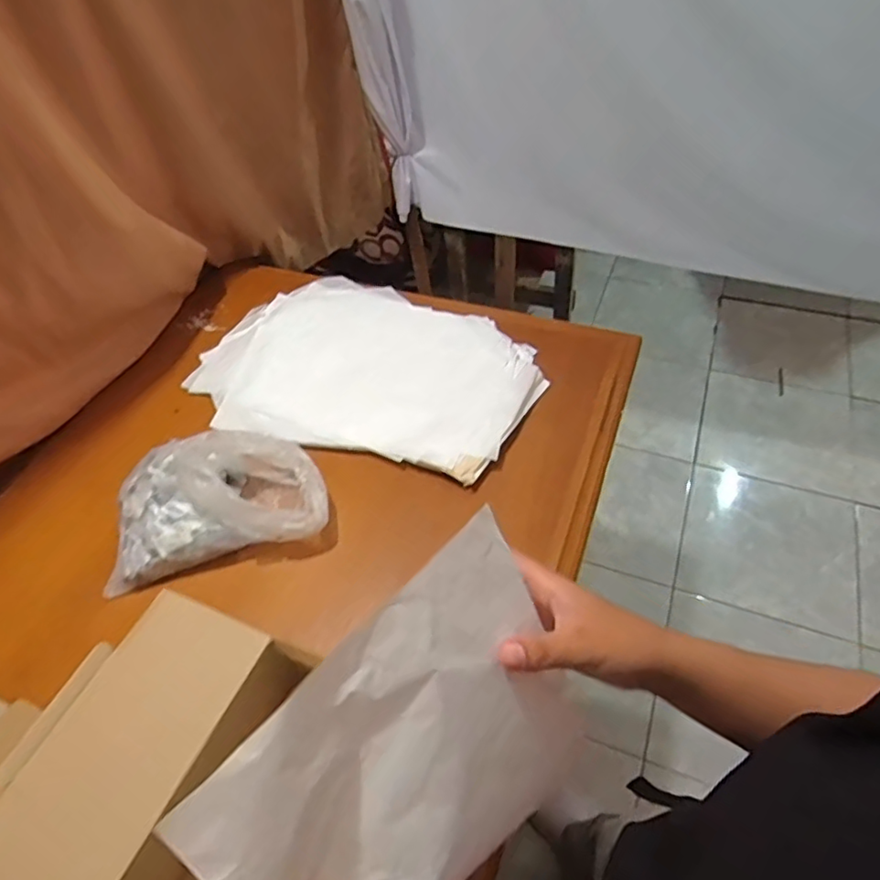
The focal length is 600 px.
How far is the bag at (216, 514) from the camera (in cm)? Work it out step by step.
Endpoints: (104, 588), (329, 518)
Physical size ~ 28.9 cm
Size in pixels = sqrt((329 - 104)**2 + (588 - 518)**2) = 236 px
Distance = focal length * physical size / size in pixels = 600 * 28.9 / 236 = 73.5 cm
